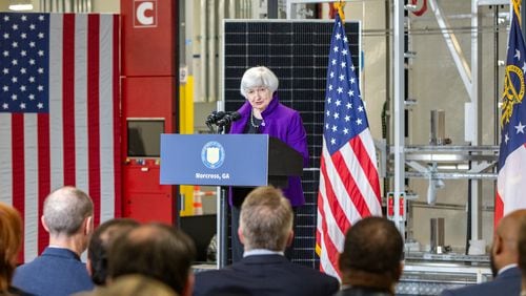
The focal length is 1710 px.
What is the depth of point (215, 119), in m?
8.62
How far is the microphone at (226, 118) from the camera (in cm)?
871.7
